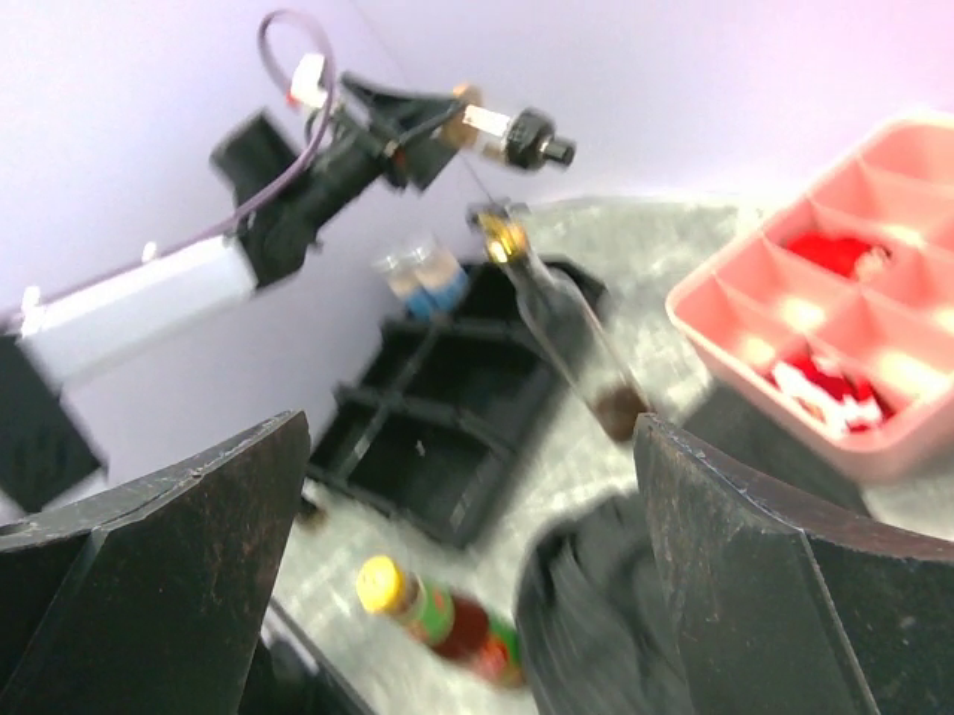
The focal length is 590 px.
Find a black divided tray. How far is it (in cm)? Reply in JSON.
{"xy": [422, 440], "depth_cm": 75.3}
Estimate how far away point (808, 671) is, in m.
0.067
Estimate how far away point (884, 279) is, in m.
0.486
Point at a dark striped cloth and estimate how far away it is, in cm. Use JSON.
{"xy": [598, 644], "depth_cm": 44.3}
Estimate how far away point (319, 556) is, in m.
0.741
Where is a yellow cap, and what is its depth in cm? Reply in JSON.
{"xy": [379, 584], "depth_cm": 40.2}
